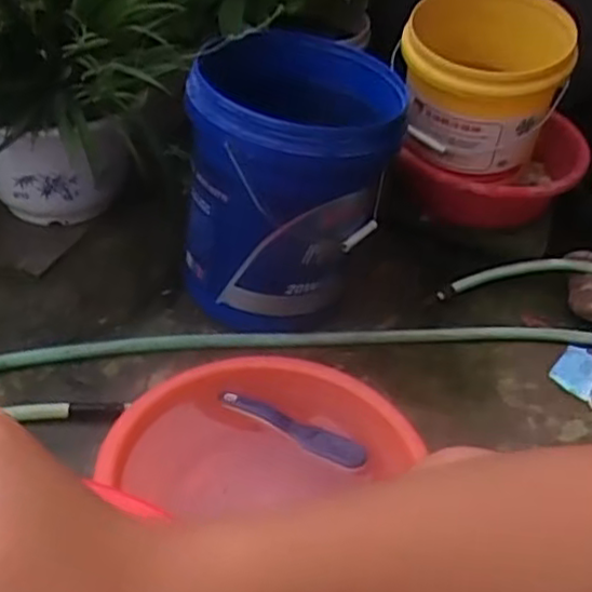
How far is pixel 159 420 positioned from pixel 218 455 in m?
0.084

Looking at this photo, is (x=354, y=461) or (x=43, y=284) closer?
(x=354, y=461)

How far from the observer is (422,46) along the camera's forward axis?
113.2cm

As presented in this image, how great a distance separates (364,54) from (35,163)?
529 mm

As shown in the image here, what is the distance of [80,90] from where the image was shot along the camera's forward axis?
985 millimetres

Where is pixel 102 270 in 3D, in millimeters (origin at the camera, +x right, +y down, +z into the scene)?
(-296, -39, 1114)

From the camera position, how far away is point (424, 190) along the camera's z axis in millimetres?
1233

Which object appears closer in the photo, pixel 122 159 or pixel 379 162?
pixel 379 162

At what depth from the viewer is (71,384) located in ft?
3.373

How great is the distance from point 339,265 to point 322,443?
290 mm

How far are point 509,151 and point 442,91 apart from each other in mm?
152

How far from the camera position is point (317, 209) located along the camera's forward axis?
0.982 meters

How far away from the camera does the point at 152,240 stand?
1238 millimetres

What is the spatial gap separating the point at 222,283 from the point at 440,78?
449 mm

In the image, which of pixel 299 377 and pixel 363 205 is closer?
pixel 299 377

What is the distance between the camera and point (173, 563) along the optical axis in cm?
24.4

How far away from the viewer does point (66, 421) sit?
0.977 meters

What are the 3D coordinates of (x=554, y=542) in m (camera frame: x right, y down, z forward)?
(0.098, 0.094, 0.287)

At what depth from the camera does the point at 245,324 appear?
1.123m

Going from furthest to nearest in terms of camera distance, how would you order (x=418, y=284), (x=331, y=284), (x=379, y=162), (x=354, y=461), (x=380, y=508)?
(x=418, y=284)
(x=331, y=284)
(x=379, y=162)
(x=354, y=461)
(x=380, y=508)

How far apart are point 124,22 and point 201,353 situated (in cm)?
49.8

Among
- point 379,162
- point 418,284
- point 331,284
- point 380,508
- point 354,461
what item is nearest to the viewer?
point 380,508

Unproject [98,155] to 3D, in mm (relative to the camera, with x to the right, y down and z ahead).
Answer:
(-302, -216, 1113)
